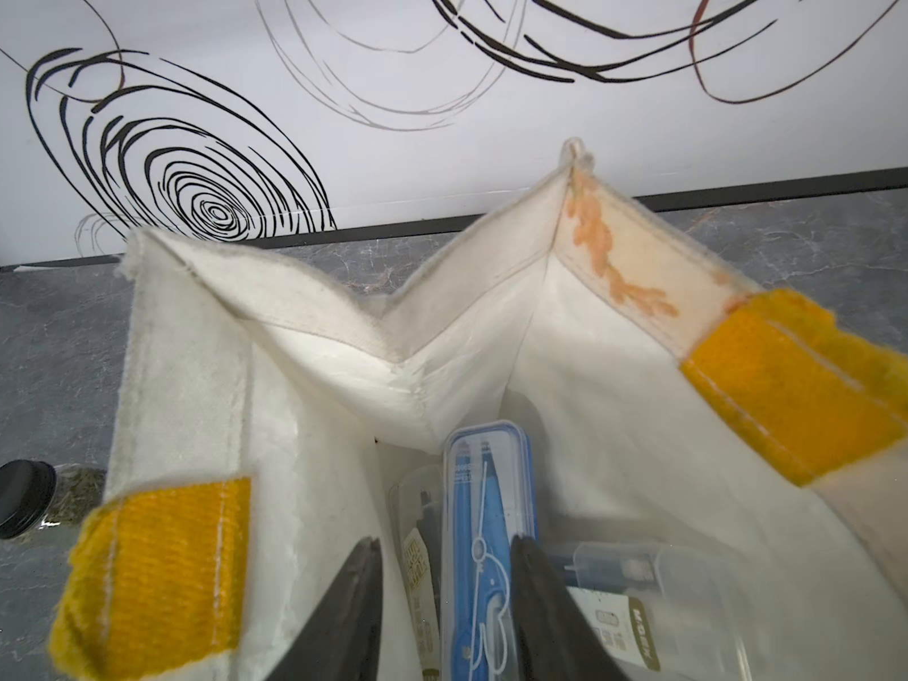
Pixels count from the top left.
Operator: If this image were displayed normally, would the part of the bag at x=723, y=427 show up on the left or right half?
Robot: Right
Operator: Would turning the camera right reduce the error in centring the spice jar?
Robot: No
